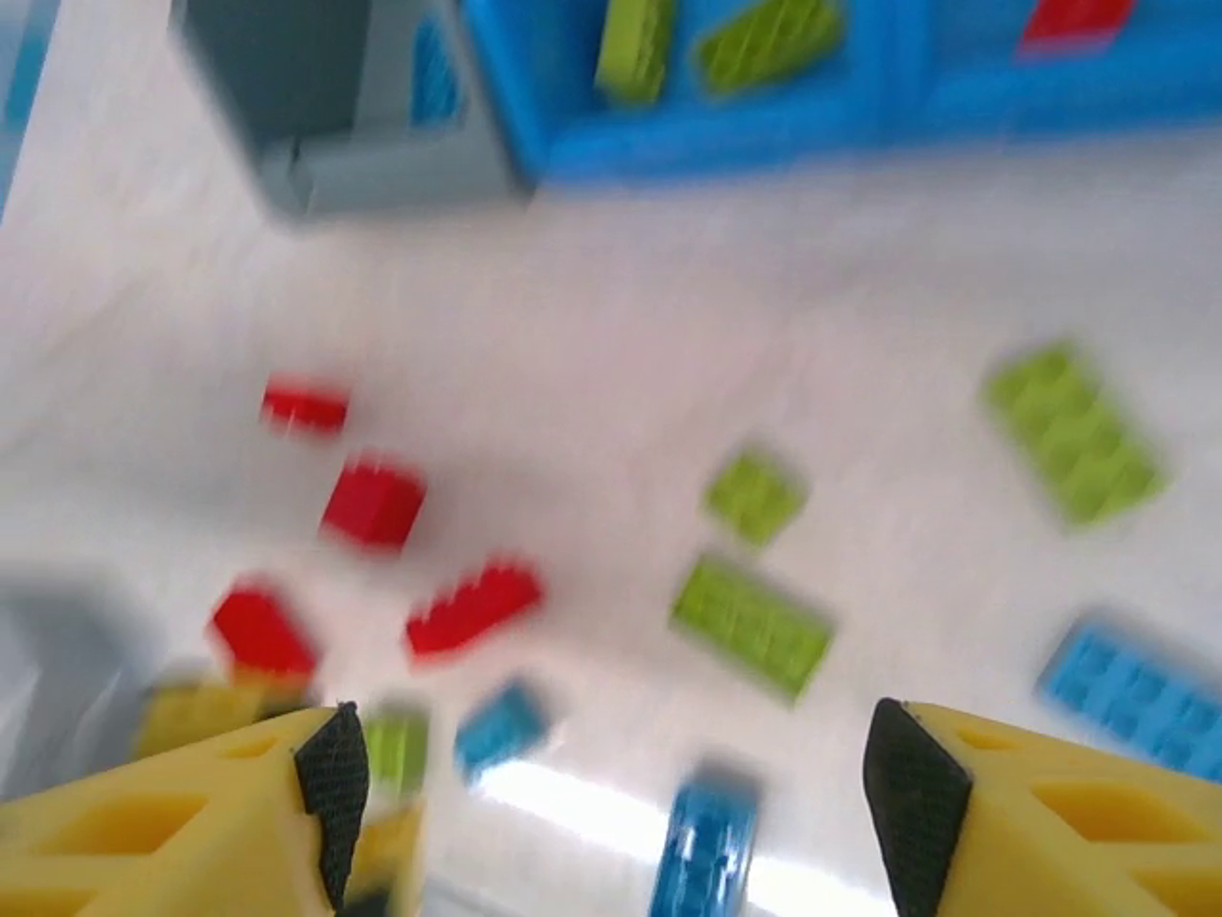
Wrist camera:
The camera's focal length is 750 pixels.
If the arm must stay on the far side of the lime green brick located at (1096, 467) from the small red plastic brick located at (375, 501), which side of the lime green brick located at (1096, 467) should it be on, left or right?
right
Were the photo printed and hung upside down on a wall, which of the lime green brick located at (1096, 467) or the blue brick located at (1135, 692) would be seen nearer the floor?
the lime green brick
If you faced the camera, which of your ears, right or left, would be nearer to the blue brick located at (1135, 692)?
left
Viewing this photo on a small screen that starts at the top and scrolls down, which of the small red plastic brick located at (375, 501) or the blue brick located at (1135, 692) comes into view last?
the blue brick
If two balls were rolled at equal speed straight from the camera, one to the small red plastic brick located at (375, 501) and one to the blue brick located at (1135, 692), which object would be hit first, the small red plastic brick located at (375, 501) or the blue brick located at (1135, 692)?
the blue brick
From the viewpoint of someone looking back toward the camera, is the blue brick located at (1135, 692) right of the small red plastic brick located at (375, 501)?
no
